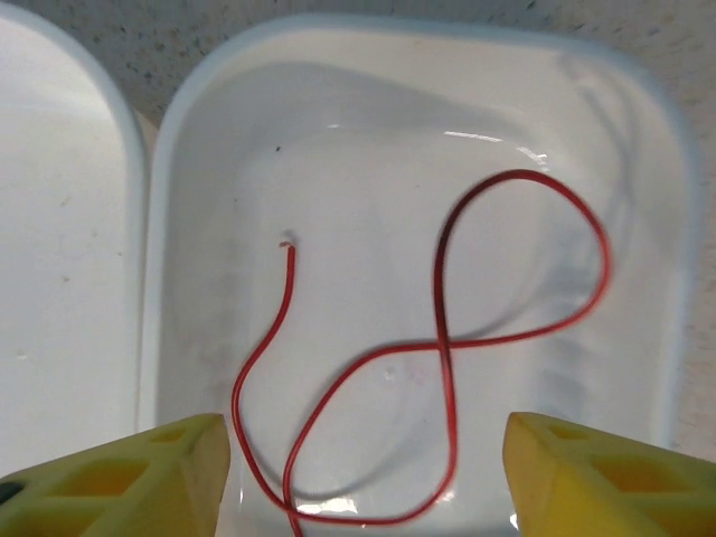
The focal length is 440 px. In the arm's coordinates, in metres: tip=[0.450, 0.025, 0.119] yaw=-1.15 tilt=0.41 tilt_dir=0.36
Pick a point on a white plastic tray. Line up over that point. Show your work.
White plastic tray: pixel (337, 131)
Spot straight below the gripper: (358, 340)
Error right in the picture ≈ -0.009 m
Error up in the picture ≈ 0.090 m
Picture right, in the arm's axes = (cos(yaw), sin(yaw)) = (cos(-1.15), sin(-1.15)) = (0.408, -0.913)
Picture up, in the arm's axes = (-sin(yaw), cos(yaw)) = (0.913, 0.408)
Move = error right * picture right + error up * picture up = -0.009 * (0.408, -0.913) + 0.090 * (0.913, 0.408) = (0.078, 0.045) m
New position = tip + move = (0.450, 0.025) + (0.078, 0.045) = (0.528, 0.070) m
Distance to move = sqrt(0.078^2 + 0.045^2) = 0.090 m
Lined up before the move (within 0.02 m)? 0.090 >= 0.02, so no
